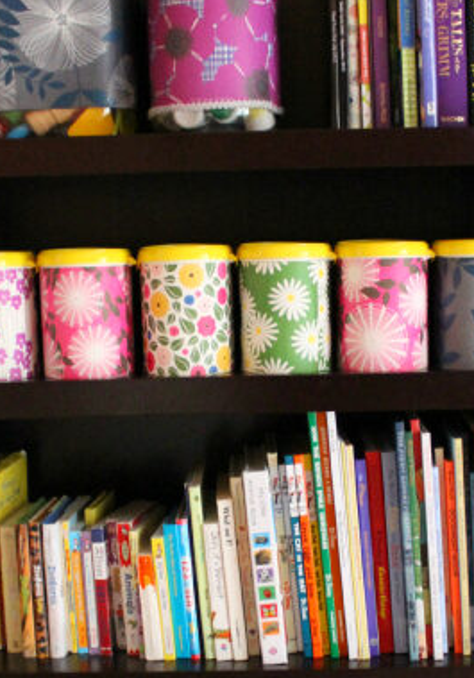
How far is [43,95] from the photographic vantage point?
1437 mm

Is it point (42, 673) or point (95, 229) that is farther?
point (95, 229)

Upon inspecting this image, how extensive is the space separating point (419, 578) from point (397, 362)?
26 centimetres

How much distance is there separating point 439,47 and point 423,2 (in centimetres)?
5

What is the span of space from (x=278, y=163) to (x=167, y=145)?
0.41ft

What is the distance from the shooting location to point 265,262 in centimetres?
142

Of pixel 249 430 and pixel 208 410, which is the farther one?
pixel 249 430

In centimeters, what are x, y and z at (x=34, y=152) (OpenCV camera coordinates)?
(-22, -20, 140)

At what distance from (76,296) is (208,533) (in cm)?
32

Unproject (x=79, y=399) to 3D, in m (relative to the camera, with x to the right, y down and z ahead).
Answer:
(-0.18, 0.07, 1.41)

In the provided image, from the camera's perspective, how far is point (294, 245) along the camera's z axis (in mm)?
1420

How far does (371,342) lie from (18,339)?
0.41m

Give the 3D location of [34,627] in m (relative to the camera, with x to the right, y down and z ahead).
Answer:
(-0.25, 0.35, 1.46)

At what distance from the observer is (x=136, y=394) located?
141 cm

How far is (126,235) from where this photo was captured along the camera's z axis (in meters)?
1.71

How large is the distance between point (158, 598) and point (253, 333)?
337 mm

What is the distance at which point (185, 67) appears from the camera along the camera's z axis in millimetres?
1417

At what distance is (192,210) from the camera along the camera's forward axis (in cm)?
170

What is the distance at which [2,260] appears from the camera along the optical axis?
1431mm

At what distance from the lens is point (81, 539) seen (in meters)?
1.46
